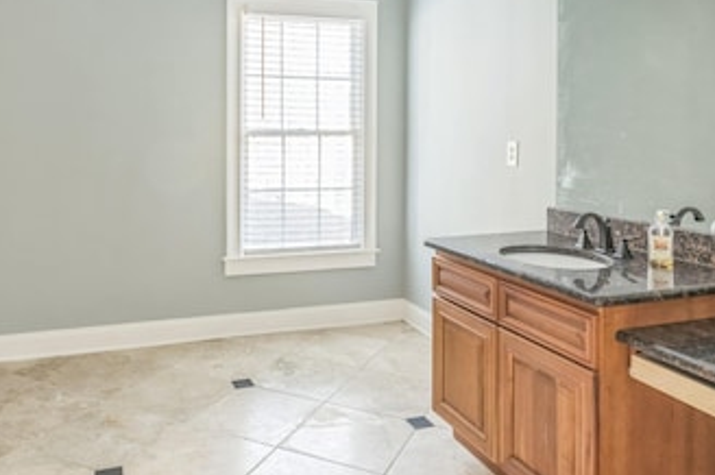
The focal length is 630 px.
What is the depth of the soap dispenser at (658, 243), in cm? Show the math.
Edges: (660, 209), (660, 269)
Actual size ~ 20.1 cm
Size in pixels = 269 - 209 = 60 px
Distance from the camera = focal length * actual size / size in pixels = 630 * 20.1 / 60 = 211.1 cm
